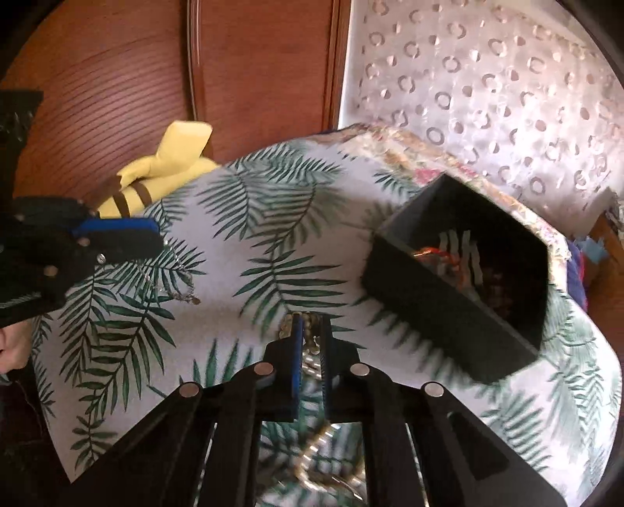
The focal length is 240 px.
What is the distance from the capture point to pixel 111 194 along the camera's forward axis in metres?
0.344

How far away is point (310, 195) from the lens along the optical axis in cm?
24.5

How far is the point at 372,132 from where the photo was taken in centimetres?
105.0

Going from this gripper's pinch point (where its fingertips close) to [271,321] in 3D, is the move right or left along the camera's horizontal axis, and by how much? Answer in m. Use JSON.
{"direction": "left", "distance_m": 0.027}

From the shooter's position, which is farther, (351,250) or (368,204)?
(368,204)

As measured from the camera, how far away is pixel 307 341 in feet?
0.369

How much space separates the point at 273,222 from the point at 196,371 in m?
0.142

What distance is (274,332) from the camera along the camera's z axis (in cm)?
14.9

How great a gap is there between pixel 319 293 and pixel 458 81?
1963 mm

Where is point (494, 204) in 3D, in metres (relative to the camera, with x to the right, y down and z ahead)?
(0.163, -0.052, 0.162)

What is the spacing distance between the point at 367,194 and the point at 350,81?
6.927 ft

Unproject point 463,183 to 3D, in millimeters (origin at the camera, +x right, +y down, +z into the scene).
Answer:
(138, -72, 177)

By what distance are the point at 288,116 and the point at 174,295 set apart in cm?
101.6

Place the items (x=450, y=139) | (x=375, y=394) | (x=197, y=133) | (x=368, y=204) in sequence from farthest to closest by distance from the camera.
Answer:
1. (x=450, y=139)
2. (x=197, y=133)
3. (x=368, y=204)
4. (x=375, y=394)

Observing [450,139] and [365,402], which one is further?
[450,139]

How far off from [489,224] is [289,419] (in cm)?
21.7

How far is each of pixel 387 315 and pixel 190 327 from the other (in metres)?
0.136

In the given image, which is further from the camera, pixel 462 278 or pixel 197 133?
pixel 197 133

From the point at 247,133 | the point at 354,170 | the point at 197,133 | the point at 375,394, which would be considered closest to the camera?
the point at 375,394

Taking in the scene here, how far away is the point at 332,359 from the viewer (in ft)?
0.289

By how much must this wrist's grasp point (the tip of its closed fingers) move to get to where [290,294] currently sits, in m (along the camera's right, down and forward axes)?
(-0.015, -0.015, 0.039)

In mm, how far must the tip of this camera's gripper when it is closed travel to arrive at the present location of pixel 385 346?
52

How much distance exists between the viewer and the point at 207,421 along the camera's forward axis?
6.1cm

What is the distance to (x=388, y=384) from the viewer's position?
7.2 centimetres

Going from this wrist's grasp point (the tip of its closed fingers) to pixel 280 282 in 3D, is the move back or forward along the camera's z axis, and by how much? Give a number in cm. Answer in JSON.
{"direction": "forward", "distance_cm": 4.5}

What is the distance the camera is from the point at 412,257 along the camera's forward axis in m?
0.119

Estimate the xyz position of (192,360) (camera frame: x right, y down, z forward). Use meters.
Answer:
(-0.076, 0.063, 0.132)
